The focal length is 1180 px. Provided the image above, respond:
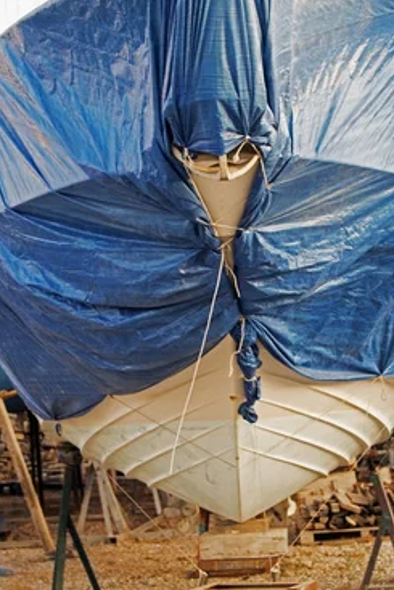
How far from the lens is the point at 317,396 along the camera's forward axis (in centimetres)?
744

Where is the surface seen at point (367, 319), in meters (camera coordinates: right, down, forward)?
(1.04, 0.15, 7.23)

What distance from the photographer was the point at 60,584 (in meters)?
9.18

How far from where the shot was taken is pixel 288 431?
24.4 ft

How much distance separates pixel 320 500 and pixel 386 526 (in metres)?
3.76

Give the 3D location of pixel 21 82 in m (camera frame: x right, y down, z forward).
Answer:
(-1.10, -1.34, 7.52)

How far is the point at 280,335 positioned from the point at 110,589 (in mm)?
4686

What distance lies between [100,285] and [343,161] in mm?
1557

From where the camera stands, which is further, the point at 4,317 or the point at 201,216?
the point at 4,317

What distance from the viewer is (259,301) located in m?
6.64

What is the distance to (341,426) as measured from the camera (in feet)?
25.5

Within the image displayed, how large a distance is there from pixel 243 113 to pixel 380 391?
2525 millimetres

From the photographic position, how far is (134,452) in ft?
26.0

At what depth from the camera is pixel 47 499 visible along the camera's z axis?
60.9 feet

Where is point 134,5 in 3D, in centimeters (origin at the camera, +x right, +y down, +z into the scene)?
(-36, -166, 682)

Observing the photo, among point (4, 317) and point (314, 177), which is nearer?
point (314, 177)

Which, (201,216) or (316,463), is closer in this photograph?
(201,216)

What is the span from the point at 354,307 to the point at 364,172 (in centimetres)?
85

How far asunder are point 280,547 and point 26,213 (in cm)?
252

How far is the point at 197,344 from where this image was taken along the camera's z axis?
6.76 metres

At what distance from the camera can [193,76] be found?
6215 mm
